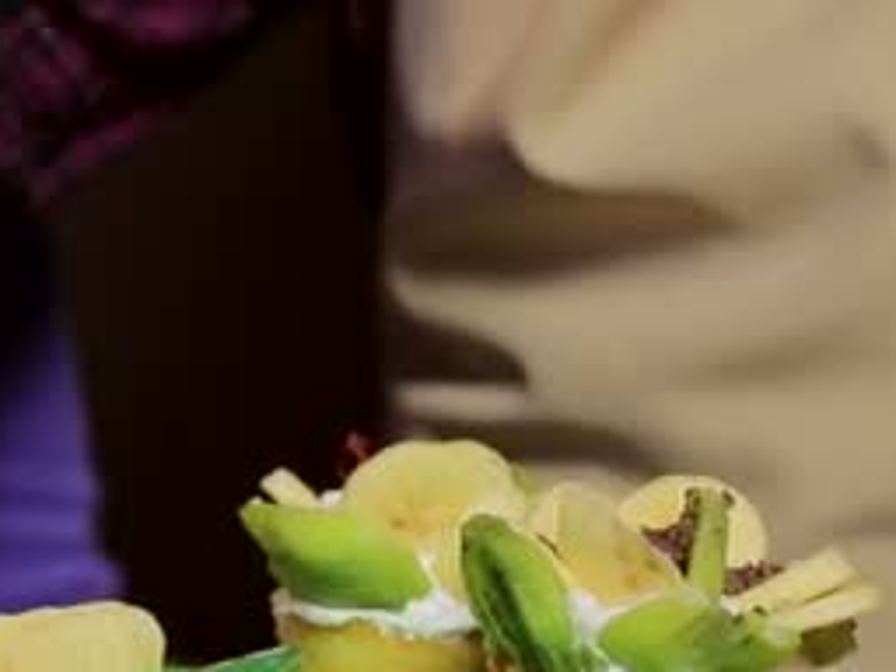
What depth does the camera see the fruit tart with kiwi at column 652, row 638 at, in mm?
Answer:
Around 873 mm.
